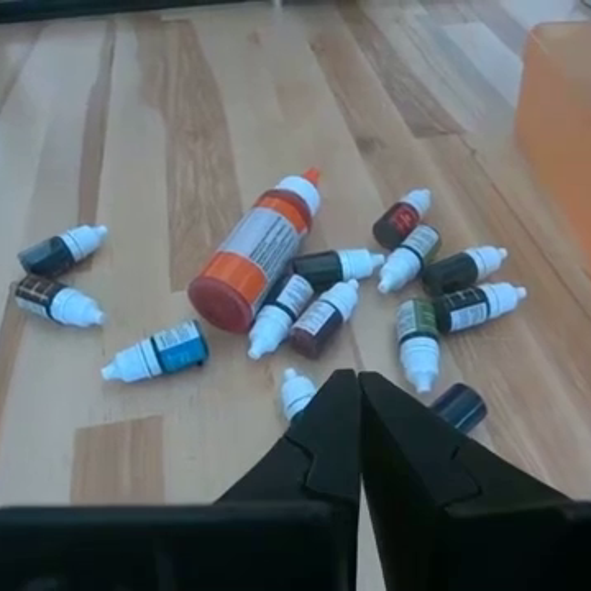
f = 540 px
[request] If an object sitting exactly at the photo's centre swapped places with the dark vial at [458, 404], which way would that object move, left or right?
[reply] Right.
[request] If this photo were turned upside down, would the dark vial at [458, 404] show up to the right or left of the larger red-orange bottle at [229, 288]?
[reply] Left.
[request] Poking the small food coloring vial at [169, 352] so it moves away from the image's vertical centre line: left or right side?
[reply] Right.
[request] If you swept your eyes up from the bottom edge of the picture, which of the dark vial at [458, 404] or the larger red-orange bottle at [229, 288] would you come to first?
[reply] The dark vial.
[request] With y pointing up, when moving the mouse from the dark vial at [458, 404] to the larger red-orange bottle at [229, 288], is the vertical offset negative or positive?
[reply] Positive.
